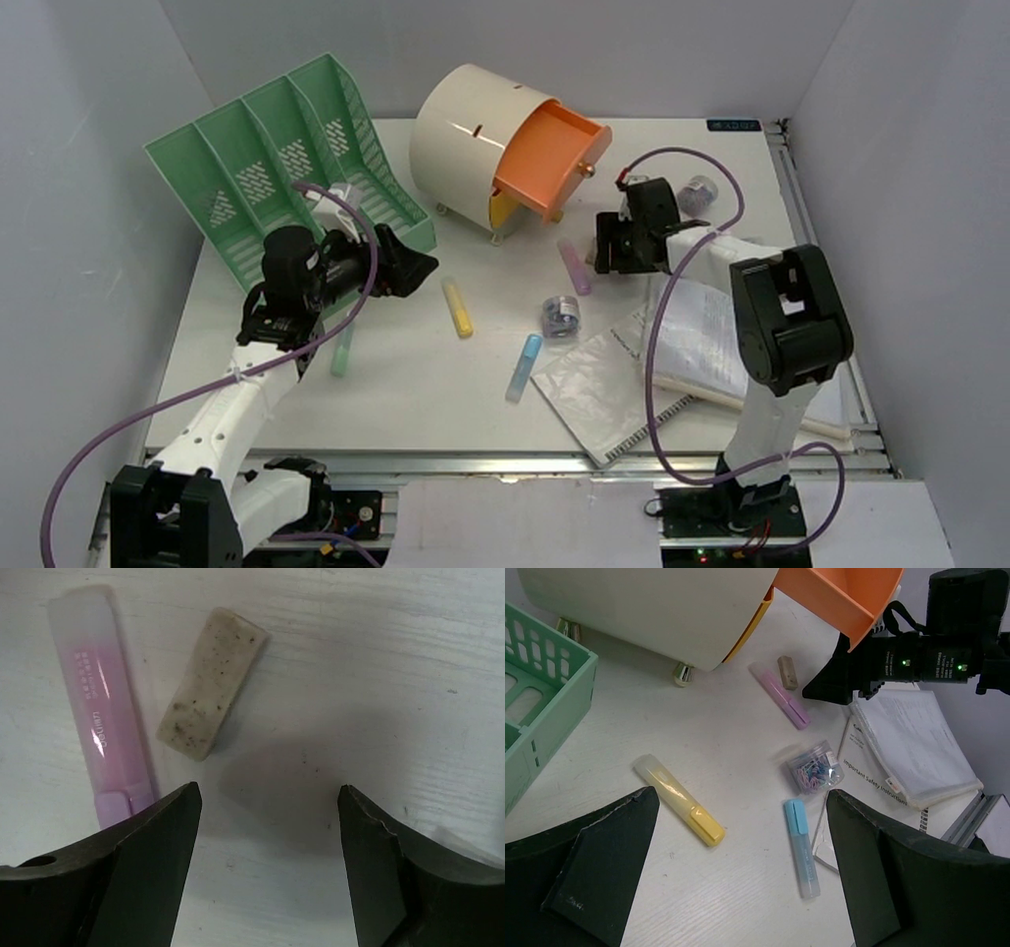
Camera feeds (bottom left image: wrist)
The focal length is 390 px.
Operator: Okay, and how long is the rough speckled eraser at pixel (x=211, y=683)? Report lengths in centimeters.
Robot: 5.4 centimeters
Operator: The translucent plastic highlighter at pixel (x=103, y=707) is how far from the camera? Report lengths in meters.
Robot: 0.142 meters
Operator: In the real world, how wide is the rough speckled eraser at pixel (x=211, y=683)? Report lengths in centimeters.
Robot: 2.0 centimeters
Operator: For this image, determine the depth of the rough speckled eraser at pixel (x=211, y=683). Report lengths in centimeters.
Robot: 13.5 centimeters
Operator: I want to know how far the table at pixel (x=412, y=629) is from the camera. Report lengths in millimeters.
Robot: 130 millimeters
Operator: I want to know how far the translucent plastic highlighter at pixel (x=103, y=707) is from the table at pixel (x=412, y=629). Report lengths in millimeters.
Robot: 114 millimeters
